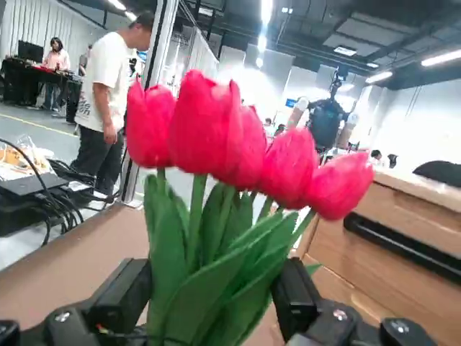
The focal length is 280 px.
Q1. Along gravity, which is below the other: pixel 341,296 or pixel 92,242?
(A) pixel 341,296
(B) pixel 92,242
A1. (B)

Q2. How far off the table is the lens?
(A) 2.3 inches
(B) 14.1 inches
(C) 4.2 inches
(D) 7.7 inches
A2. (B)

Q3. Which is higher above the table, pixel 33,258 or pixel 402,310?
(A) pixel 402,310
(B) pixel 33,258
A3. (A)

